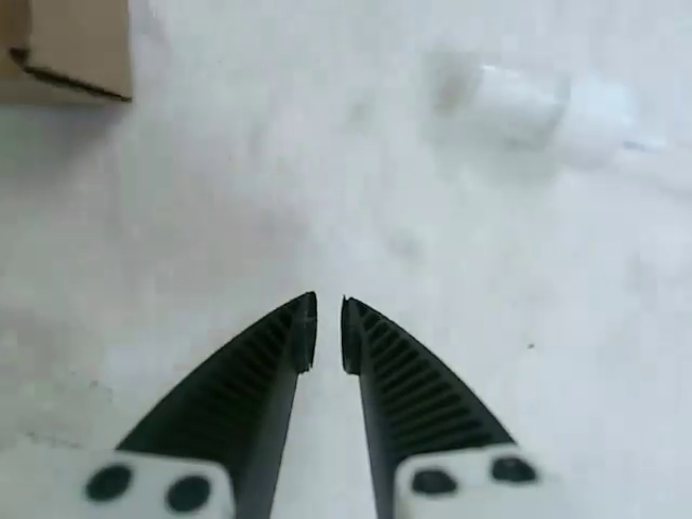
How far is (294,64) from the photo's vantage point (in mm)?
151

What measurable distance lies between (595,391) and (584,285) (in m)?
0.037

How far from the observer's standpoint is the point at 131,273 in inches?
6.30

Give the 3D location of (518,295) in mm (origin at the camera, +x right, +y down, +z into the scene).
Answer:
(53, 12, 160)

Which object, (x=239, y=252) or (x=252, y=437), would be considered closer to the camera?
(x=252, y=437)

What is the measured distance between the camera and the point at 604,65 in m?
0.149

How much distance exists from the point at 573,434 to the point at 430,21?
0.470 ft

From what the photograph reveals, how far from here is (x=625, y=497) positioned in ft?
0.568

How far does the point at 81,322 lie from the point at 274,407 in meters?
0.097

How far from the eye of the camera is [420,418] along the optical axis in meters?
0.094

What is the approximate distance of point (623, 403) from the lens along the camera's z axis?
0.165 metres

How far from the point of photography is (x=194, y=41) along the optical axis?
0.150 meters

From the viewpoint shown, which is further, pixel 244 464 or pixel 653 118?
pixel 653 118

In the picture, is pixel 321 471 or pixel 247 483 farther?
pixel 321 471

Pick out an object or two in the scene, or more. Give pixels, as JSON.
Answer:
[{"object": "box", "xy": [66, 50]}]

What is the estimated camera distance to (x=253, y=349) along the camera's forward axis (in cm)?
11.3

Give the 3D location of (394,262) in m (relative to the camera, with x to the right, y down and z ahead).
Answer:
(0.012, 0.001, 0.159)

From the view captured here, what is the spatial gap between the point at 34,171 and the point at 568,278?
6.88 inches
